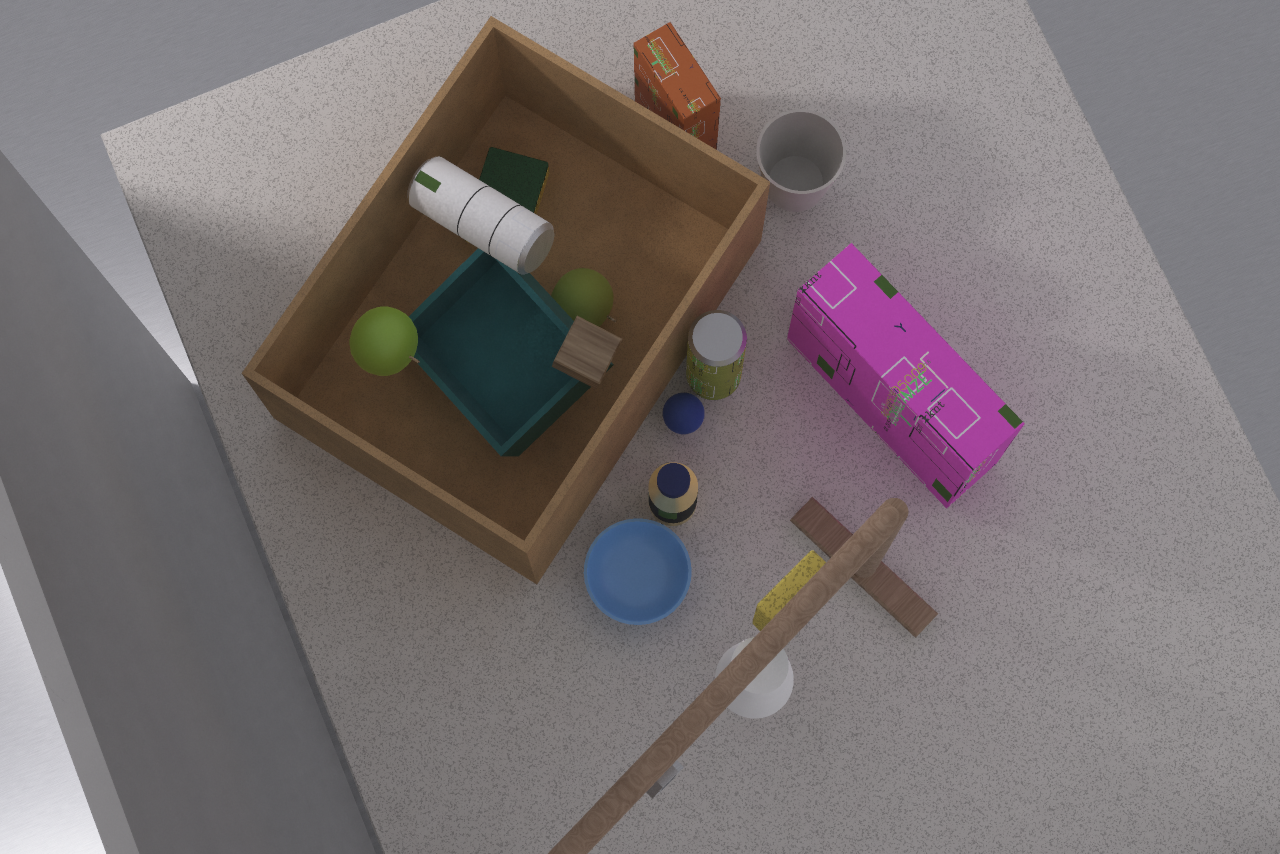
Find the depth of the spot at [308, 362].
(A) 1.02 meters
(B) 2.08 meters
B
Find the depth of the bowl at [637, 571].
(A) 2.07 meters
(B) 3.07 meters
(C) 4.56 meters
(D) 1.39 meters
A
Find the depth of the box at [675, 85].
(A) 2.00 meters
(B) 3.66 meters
A
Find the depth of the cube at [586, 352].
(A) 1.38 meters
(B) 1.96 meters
B
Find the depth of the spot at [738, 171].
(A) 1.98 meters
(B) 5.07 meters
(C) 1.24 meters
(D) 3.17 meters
A
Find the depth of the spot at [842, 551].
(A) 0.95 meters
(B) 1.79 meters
B
